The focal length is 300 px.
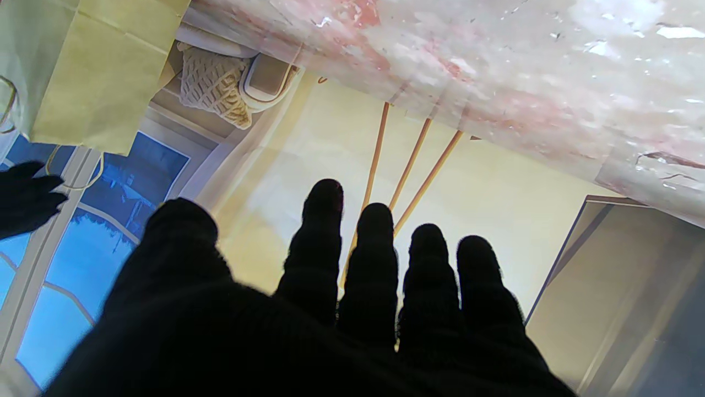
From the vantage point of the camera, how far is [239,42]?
0.691m

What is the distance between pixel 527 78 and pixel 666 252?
1.310 feet

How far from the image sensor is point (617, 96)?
9.15 inches

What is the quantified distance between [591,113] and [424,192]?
0.331 m

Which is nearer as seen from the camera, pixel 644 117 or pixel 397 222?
pixel 644 117

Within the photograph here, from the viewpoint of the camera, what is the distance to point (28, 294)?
0.651m

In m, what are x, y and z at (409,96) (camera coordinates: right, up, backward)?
(0.092, 0.166, -0.513)

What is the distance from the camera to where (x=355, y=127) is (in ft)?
2.150

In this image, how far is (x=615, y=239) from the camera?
18.33 inches

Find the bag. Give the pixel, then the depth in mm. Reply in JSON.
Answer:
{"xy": [82, 71], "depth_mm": 357}

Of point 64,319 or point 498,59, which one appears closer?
point 498,59

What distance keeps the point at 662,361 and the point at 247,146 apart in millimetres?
839

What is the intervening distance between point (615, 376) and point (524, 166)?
35.3 centimetres

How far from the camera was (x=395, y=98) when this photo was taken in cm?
57.5

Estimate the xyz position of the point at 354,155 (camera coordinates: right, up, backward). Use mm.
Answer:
(0, 84, -654)

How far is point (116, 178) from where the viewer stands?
679mm

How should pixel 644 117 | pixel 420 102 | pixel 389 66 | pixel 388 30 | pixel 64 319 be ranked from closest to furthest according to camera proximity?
pixel 644 117, pixel 388 30, pixel 389 66, pixel 420 102, pixel 64 319

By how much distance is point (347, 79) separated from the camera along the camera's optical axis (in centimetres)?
60.7
